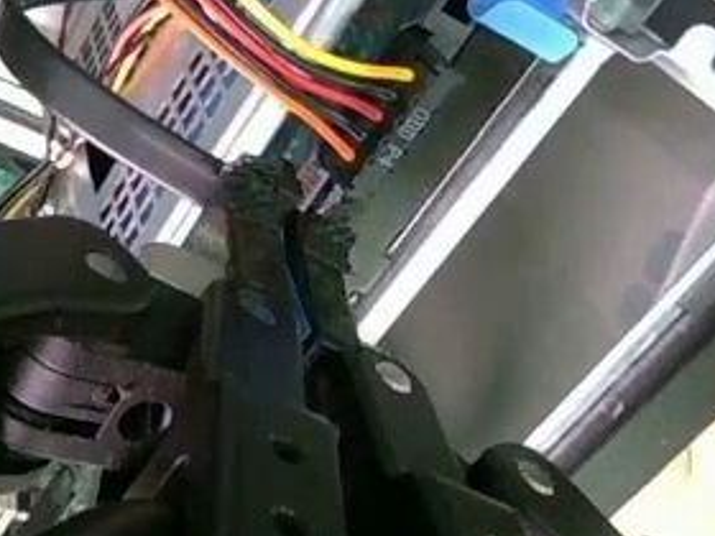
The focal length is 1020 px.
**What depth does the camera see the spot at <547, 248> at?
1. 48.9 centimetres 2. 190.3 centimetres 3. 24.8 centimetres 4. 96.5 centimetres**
3

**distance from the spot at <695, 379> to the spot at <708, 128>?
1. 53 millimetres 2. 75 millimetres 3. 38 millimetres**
1

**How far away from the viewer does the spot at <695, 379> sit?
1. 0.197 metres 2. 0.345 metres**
1

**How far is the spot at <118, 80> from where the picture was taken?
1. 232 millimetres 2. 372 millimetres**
1

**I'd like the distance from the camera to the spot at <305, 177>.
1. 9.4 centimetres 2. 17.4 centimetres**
2

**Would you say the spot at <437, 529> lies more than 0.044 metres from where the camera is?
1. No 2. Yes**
2

